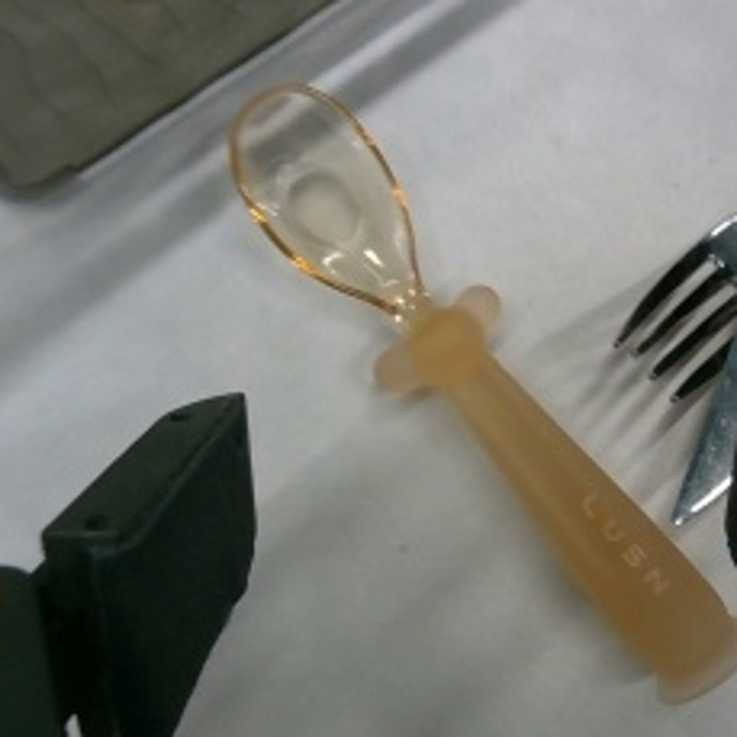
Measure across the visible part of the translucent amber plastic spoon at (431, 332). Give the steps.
Actual size ≈ 14.0 cm
Edges: (252, 104), (710, 686)
Size in pixels = √((710 - 252)² + (686 - 104)²) = 741 px
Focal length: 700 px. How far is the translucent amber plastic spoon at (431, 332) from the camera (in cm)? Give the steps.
Depth = focal length × actual size / size in pixels = 700 × 14.0 / 741 = 13.2 cm
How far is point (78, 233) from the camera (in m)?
0.14
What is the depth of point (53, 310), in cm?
13.1
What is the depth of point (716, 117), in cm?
15.9
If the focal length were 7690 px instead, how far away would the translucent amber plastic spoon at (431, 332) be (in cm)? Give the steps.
Depth = focal length × actual size / size in pixels = 7690 × 14.0 / 741 = 145.3 cm
